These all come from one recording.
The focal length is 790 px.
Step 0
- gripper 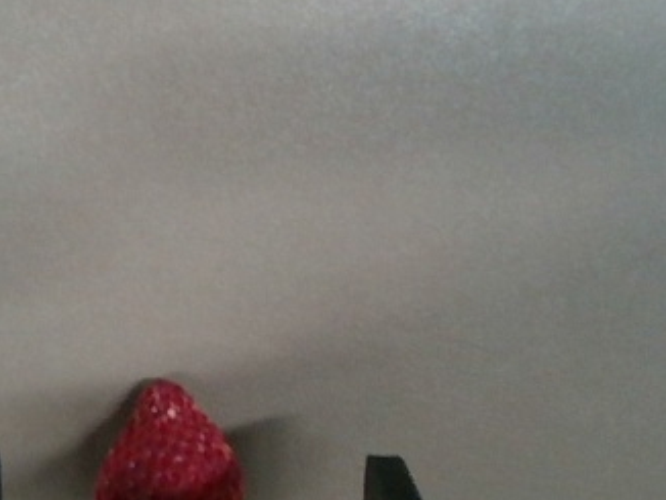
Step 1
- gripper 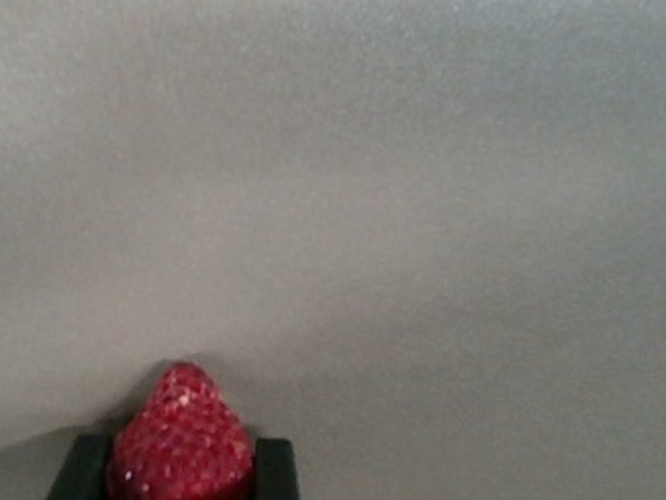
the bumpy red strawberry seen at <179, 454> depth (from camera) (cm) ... 14.4
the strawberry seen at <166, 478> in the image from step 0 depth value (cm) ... 15.3
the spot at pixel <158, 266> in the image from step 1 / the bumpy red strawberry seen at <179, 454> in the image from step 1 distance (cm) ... 3.5
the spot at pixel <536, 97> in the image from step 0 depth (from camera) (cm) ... 18.1
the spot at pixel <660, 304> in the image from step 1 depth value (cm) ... 18.0
